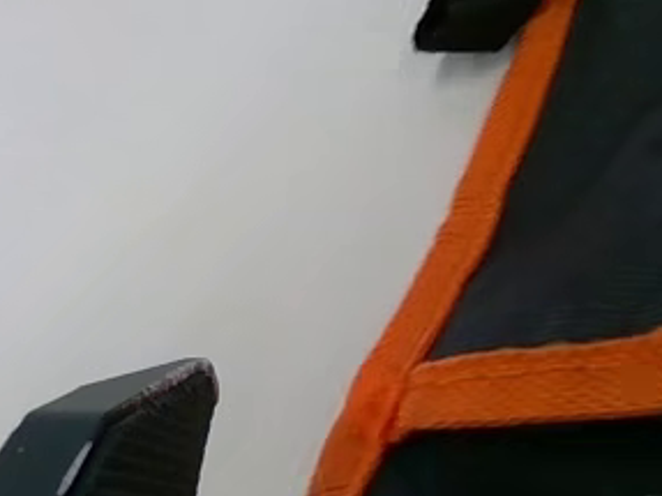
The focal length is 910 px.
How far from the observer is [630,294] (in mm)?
106

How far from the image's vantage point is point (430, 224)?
147mm

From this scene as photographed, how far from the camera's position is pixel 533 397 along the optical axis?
103 mm

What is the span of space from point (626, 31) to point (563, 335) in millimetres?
66

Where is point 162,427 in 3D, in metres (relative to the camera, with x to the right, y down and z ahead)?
(-0.015, 0.017, 0.085)

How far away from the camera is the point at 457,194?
0.465ft

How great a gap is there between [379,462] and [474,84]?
0.082m

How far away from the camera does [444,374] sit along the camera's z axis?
11.1 centimetres

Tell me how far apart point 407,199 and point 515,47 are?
0.127 feet

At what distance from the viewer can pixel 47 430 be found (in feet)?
0.245

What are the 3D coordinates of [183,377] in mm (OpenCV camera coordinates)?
(-15, 13, 94)

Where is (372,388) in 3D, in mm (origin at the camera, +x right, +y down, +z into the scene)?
(6, 19, 119)

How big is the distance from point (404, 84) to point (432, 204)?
34 millimetres

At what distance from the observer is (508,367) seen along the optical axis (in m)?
0.107

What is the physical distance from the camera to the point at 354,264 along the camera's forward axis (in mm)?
146

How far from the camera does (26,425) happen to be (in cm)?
7.6

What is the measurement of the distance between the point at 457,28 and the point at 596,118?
0.139 ft
